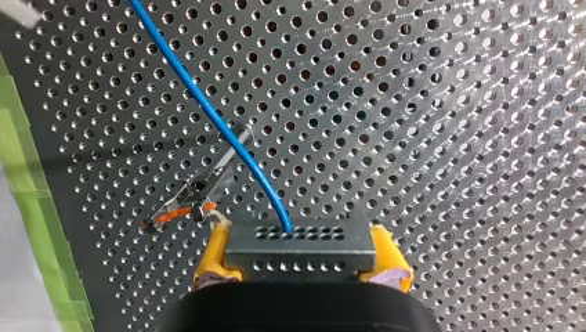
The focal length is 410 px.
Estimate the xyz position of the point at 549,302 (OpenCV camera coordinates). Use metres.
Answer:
(0.228, 0.111, 0.373)

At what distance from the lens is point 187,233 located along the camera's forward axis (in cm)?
39.6

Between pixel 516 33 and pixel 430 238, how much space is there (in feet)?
0.571

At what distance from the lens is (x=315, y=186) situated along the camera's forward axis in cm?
35.9

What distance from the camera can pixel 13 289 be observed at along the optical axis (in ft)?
1.448

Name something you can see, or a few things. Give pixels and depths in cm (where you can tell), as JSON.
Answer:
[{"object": "grey connector", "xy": [300, 244], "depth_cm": 10.3}, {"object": "blue cable", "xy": [212, 112]}]

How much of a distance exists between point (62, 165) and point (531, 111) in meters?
0.400

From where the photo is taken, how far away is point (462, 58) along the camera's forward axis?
314 mm

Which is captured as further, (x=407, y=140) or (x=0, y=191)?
(x=0, y=191)

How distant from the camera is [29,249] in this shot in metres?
0.421

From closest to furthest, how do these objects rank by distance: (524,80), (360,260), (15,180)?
(360,260), (524,80), (15,180)

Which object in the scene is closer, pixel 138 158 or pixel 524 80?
pixel 524 80

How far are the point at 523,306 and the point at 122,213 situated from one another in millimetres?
378

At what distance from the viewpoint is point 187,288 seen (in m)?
0.419

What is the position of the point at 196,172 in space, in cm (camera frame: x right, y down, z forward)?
(-8.6, -0.5, 36.6)

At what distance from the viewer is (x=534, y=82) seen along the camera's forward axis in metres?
0.315

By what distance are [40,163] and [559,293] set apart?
481mm

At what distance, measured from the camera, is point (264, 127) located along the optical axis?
353 millimetres
